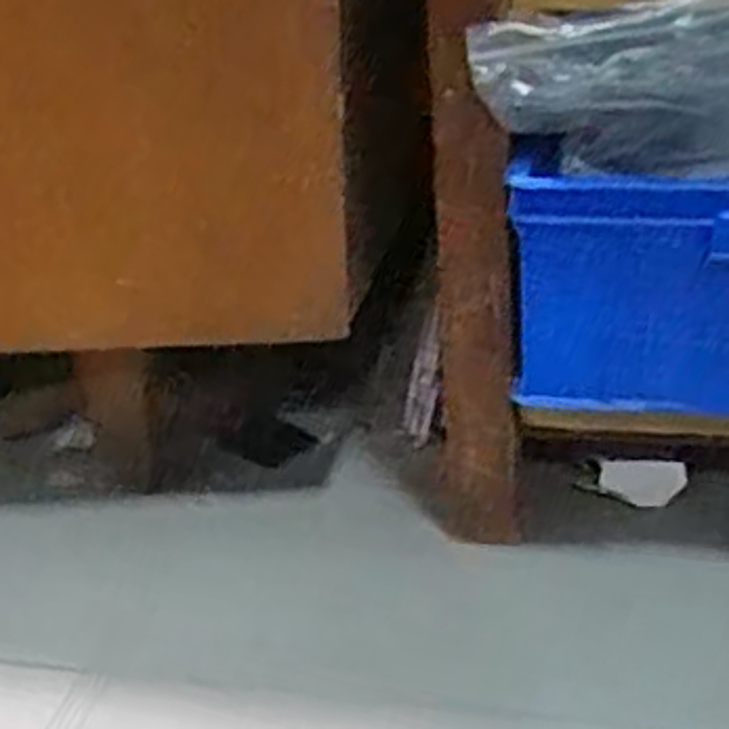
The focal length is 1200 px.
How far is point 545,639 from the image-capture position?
0.792 metres

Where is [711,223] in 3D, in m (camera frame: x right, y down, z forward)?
(0.197, -0.079, 0.689)

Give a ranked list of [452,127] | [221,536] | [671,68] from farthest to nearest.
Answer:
[221,536] > [452,127] > [671,68]

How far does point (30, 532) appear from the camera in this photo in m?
0.888

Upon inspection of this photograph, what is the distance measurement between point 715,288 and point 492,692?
0.295 metres

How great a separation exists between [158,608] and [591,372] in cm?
34.6

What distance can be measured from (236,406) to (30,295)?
0.792 feet

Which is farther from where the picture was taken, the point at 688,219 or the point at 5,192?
the point at 5,192

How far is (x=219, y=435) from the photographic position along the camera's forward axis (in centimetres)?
101.2

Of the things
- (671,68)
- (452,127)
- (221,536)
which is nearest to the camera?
(671,68)

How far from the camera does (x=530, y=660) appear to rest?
784 mm

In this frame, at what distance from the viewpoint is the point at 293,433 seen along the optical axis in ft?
3.280

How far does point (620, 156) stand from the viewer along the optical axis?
0.724m

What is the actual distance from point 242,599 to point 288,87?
13.92 inches

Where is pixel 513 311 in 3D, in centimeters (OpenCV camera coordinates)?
(9.6, -3.3, 77.9)

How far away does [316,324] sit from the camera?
80.5 cm

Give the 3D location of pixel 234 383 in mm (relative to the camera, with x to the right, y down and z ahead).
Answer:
(-107, 16, 993)

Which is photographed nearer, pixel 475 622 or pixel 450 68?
pixel 450 68

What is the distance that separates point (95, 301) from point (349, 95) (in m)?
0.217

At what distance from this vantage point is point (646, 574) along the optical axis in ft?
2.599

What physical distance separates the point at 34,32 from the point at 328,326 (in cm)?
25.3

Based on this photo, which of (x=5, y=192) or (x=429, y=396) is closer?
(x=5, y=192)

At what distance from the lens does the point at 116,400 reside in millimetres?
1019
